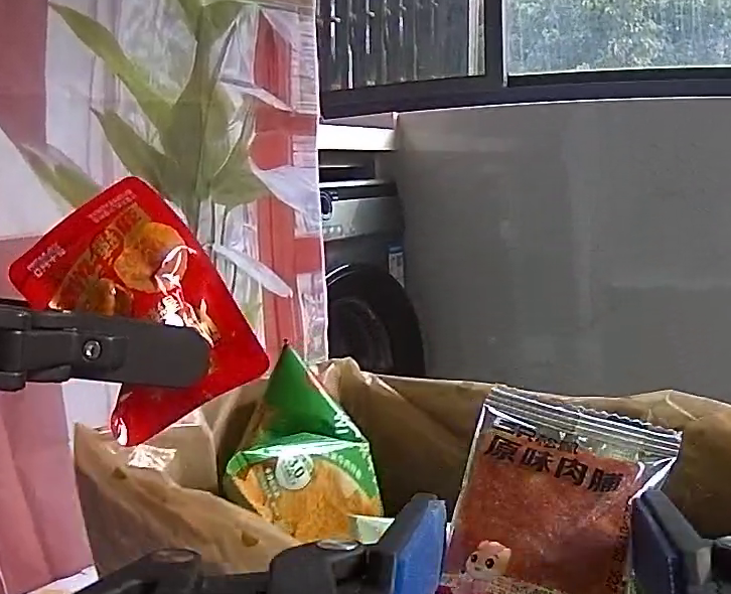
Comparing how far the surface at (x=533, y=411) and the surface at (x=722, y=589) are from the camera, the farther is the surface at (x=533, y=411).
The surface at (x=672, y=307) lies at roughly one hundred thirty-six centimetres from the camera.
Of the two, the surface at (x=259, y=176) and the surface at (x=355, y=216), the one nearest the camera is the surface at (x=259, y=176).
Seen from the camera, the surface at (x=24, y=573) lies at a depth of sixty-four centimetres.
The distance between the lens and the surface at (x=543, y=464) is thirteen centimetres.
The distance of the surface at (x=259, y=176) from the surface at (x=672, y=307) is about eighty-nine centimetres.
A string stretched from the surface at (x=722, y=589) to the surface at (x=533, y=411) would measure six centimetres.
